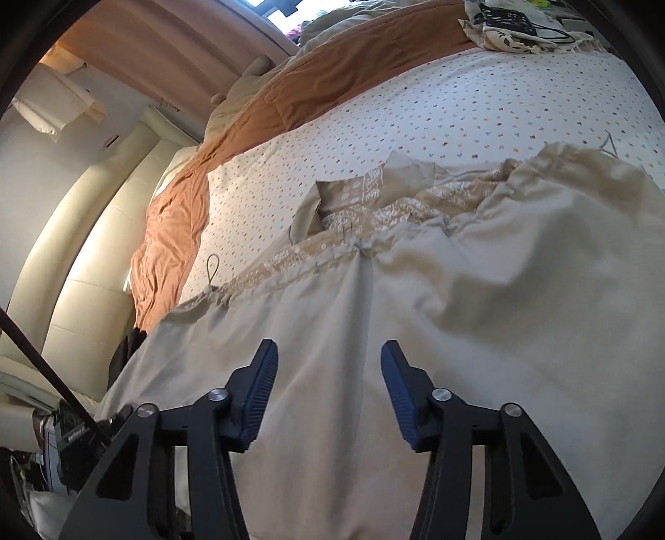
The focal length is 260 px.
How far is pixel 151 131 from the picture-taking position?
3.962 feet

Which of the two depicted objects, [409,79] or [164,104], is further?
[164,104]

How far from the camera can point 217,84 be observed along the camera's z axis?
112.1 cm

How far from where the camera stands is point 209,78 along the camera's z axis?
108.1 cm

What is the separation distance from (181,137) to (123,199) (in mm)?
616

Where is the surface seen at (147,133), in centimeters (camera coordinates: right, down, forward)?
(-112.7, -91.0, 118.3)

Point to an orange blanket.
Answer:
(175, 216)

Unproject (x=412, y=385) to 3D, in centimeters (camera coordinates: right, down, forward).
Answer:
(3.0, 3.7, 8.2)

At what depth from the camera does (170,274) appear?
753 mm

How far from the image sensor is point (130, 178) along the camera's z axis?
1.045 m

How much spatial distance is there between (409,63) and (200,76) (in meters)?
1.293

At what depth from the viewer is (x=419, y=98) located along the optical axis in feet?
1.296

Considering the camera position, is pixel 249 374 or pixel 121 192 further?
pixel 121 192

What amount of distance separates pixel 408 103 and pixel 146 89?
1.741 meters

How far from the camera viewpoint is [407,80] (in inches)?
17.81

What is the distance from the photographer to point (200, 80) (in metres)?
1.081

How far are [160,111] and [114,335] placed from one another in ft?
4.586

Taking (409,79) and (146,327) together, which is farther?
(146,327)
